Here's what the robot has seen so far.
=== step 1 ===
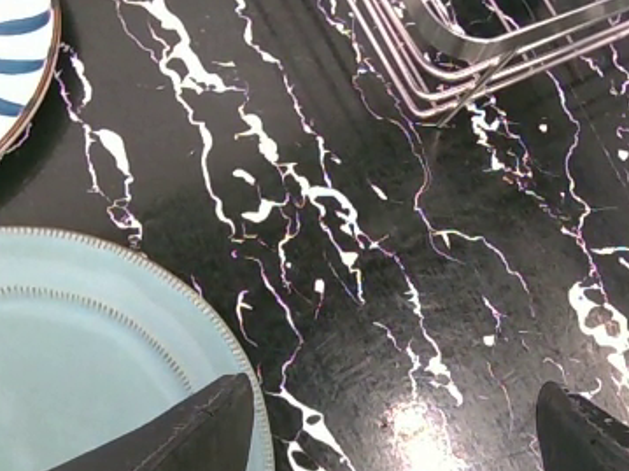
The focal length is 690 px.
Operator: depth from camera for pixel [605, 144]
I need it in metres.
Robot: 0.377 m
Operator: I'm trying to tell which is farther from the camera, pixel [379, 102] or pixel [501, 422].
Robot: Pixel [379, 102]
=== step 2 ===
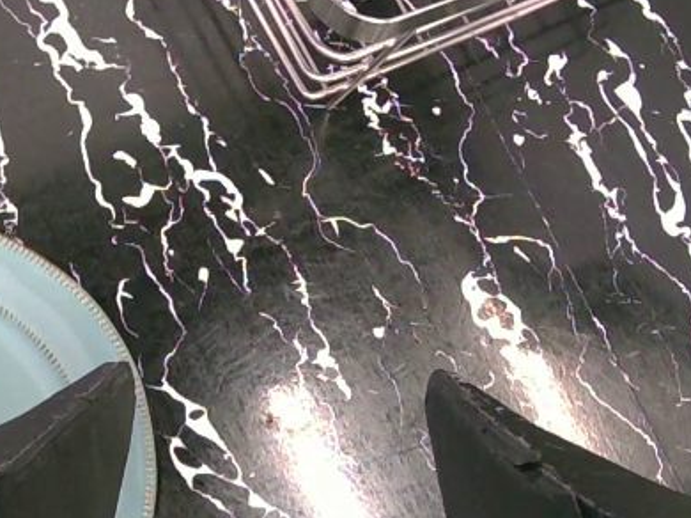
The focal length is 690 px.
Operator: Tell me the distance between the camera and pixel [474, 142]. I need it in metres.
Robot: 0.384 m
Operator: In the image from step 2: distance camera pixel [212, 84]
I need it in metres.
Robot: 0.352 m
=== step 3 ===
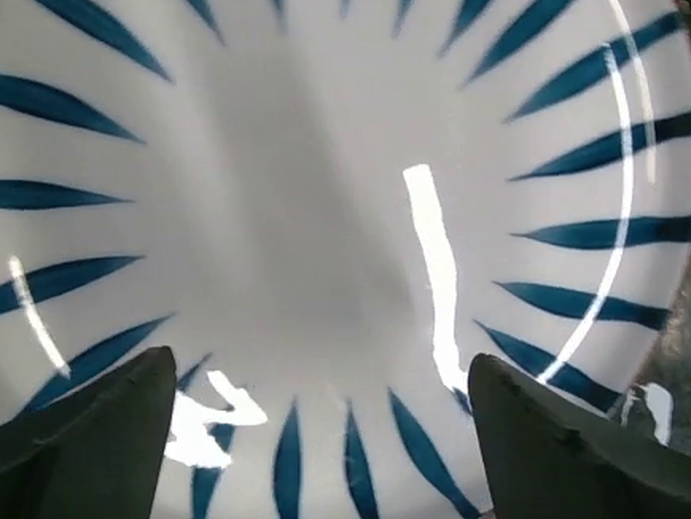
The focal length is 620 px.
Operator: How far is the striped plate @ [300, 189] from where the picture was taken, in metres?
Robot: 0.165 m
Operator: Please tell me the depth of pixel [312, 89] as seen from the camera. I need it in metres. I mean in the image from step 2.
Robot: 0.366 m
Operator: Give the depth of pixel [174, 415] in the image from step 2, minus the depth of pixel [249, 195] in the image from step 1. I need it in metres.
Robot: -0.049 m
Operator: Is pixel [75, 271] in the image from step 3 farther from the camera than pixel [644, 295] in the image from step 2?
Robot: No
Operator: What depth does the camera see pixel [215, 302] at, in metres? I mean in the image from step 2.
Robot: 0.325 m
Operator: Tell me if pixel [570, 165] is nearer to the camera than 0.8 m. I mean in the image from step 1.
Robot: Yes
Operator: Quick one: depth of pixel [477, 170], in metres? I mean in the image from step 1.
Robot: 0.368 m
